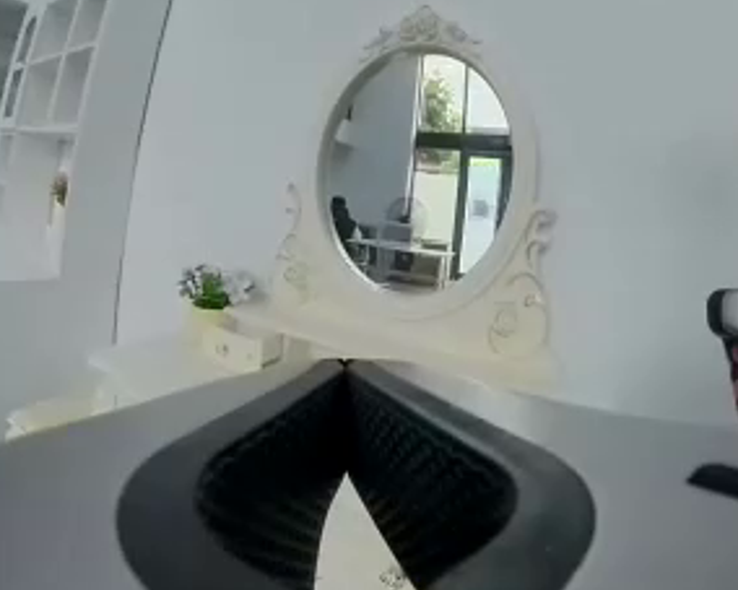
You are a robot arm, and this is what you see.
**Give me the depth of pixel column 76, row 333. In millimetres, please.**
1270

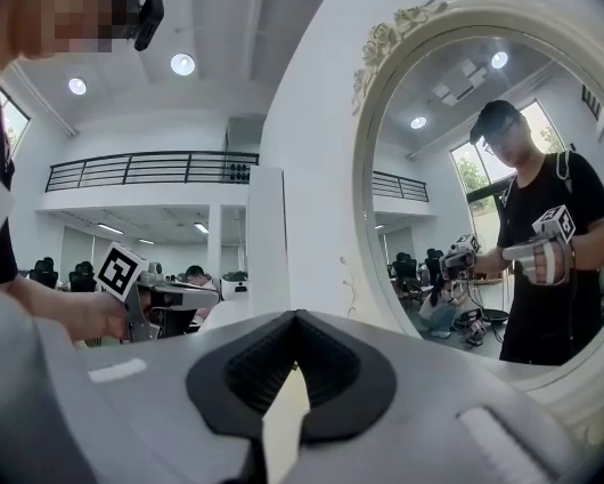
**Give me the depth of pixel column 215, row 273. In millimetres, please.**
2888

